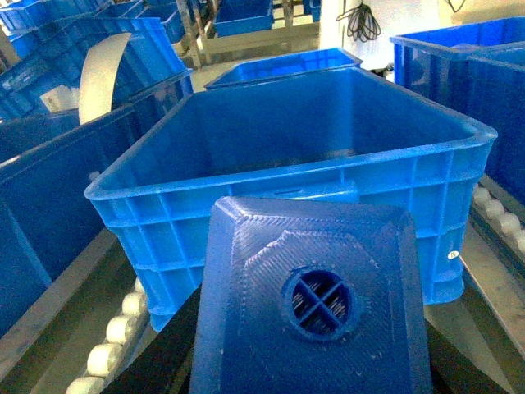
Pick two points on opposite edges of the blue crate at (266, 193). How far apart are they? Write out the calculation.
Actual span: about 29.2 cm
Edge pixels: (94, 205), (477, 180)
Span in pixels = sqrt((477 - 94)^2 + (205 - 180)^2) = 384 px
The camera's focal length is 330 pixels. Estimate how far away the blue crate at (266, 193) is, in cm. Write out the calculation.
Depth = focal length * actual span / span in pixels = 330 * 29.2 / 384 = 25.1 cm
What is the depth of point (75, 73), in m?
0.676
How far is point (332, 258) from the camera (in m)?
0.063
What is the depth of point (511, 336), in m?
0.252
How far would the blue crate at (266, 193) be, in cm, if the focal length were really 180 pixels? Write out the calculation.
Depth = focal length * actual span / span in pixels = 180 * 29.2 / 384 = 13.7 cm
